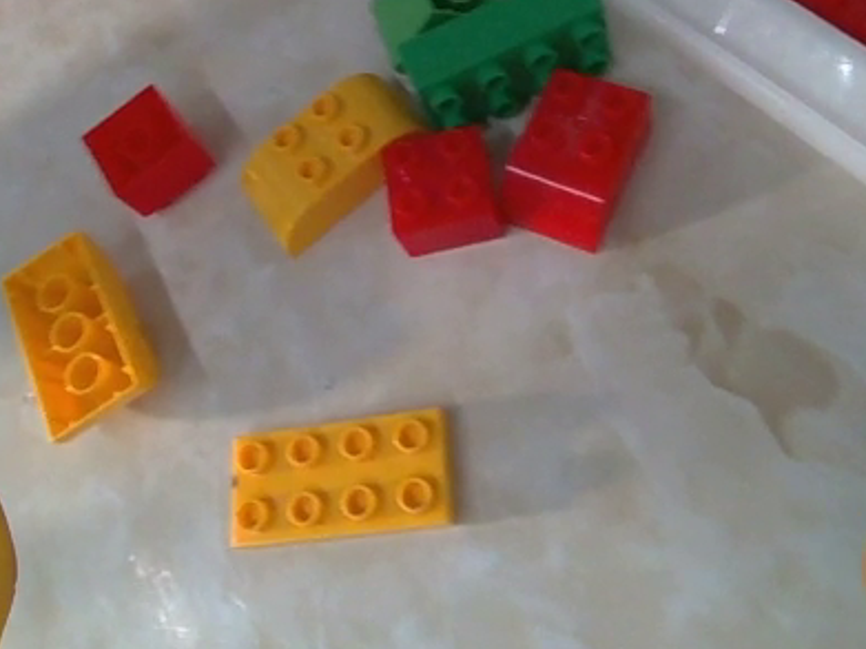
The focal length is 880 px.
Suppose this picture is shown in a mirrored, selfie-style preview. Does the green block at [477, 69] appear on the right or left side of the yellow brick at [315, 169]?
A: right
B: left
B: left

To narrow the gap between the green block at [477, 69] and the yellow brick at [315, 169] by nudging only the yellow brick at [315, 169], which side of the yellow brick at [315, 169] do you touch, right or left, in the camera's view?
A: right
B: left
B: left

